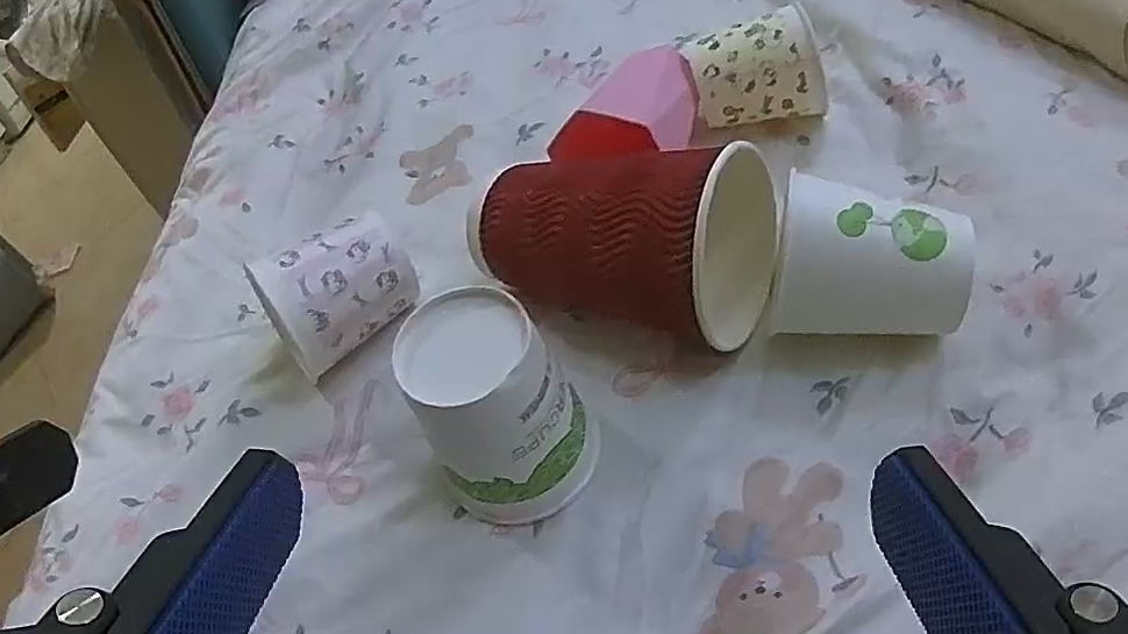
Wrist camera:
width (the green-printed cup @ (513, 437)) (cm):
5
